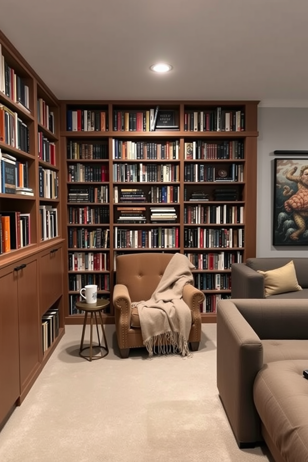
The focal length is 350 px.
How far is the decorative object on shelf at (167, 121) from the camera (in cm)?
400.0
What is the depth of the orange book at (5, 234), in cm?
232.2
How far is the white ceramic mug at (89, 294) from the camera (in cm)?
314.3
